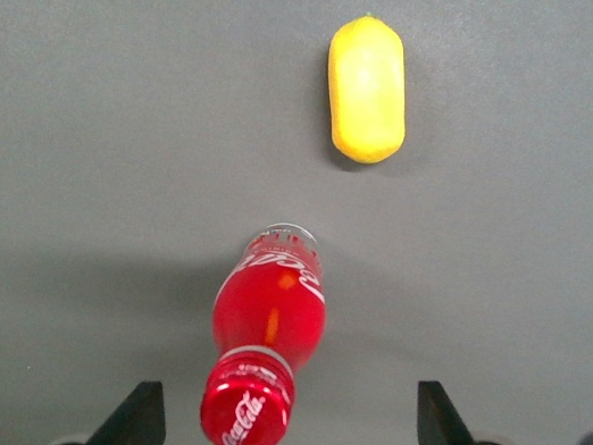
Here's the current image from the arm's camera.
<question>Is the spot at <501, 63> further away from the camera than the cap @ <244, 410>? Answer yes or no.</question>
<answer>yes</answer>
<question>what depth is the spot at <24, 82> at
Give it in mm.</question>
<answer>approximately 289 mm</answer>
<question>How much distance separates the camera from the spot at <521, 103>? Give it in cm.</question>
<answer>approximately 28.7 cm</answer>
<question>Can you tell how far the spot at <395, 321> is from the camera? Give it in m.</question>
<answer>approximately 0.313 m</answer>
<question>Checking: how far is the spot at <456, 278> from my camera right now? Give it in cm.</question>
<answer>approximately 30.7 cm</answer>
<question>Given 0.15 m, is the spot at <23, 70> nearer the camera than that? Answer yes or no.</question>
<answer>no</answer>
